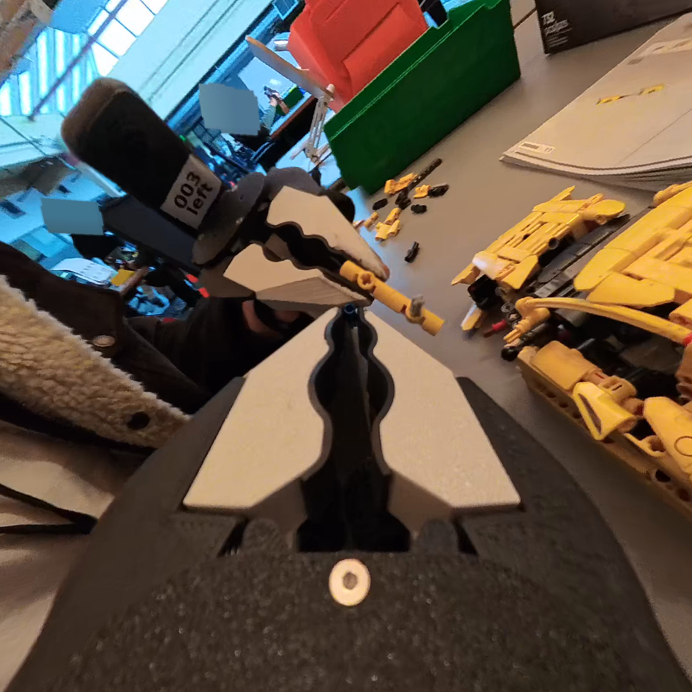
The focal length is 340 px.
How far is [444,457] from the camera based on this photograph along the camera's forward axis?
0.07 meters

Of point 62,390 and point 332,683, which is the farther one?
point 62,390

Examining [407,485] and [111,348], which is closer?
[407,485]

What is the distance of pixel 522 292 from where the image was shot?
0.20 meters

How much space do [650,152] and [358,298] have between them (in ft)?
0.79

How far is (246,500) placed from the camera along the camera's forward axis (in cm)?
6.5

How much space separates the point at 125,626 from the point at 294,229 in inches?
6.82

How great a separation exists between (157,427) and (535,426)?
0.860 ft

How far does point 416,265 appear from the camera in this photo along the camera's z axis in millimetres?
340

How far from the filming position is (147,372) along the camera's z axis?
0.31 meters

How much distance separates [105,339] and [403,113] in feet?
1.54

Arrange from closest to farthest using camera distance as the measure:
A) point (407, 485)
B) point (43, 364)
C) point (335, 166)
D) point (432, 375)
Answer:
point (407, 485) → point (432, 375) → point (43, 364) → point (335, 166)

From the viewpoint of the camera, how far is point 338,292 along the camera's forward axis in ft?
0.48

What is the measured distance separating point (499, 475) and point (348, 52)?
1.12m

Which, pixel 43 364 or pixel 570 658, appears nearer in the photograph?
pixel 570 658

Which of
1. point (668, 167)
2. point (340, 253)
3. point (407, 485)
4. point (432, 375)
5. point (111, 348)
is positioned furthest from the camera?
point (111, 348)

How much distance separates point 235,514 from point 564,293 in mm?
168

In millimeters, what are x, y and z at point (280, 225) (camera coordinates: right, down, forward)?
(-35, -66, 188)

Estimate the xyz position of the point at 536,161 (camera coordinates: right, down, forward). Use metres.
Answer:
(0.178, -0.171, 0.311)

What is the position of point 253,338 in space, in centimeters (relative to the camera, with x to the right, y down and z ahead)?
(-8.4, -0.7, 31.7)

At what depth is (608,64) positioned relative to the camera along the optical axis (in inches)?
13.71

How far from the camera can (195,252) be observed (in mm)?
229

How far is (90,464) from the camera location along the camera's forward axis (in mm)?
266
